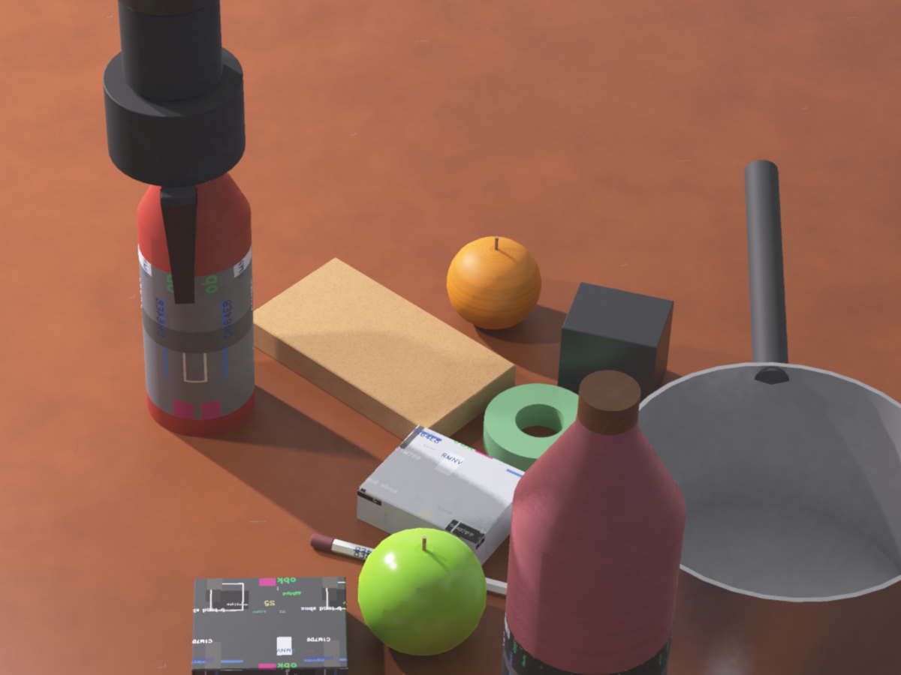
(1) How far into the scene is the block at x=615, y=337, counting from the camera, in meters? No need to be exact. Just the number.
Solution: 1.7
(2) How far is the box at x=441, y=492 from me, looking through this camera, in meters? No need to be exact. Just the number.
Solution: 1.7
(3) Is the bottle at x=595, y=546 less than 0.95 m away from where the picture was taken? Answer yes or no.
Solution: No.
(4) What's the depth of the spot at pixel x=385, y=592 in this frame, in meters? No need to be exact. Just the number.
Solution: 1.6
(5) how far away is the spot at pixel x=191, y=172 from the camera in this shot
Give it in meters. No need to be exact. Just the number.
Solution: 1.5
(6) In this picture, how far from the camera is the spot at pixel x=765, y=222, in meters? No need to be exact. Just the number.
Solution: 1.7
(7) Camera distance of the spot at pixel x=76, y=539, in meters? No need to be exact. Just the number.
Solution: 1.7
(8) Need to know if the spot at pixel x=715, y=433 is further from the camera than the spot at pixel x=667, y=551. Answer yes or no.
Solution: Yes.
